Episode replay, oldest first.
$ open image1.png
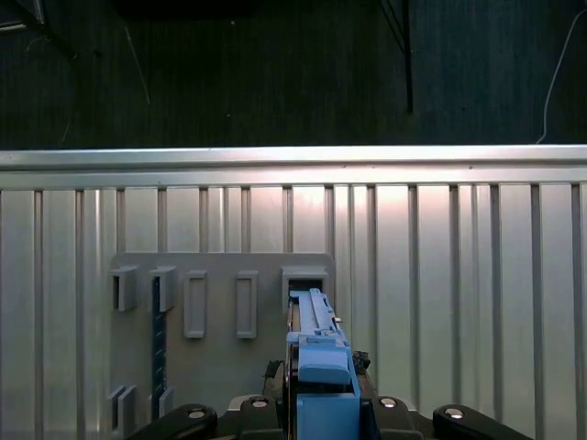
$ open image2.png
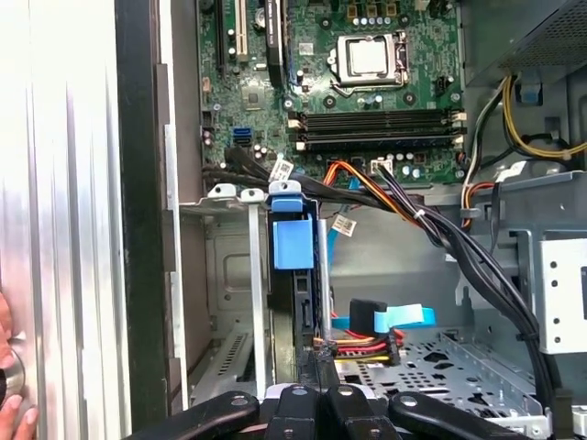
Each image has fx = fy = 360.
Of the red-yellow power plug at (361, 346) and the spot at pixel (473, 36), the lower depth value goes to the red-yellow power plug at (361, 346).
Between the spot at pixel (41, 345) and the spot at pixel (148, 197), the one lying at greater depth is the spot at pixel (41, 345).
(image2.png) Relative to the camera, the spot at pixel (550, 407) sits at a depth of 20.1 cm.
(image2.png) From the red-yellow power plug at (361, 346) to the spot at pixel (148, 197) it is 13.6 cm.
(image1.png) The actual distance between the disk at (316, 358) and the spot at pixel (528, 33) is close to 147.4 cm.
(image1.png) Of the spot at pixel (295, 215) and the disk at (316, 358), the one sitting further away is the spot at pixel (295, 215).
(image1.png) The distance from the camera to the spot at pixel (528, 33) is 118.5 cm.
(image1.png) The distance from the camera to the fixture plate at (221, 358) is 33.0 cm.
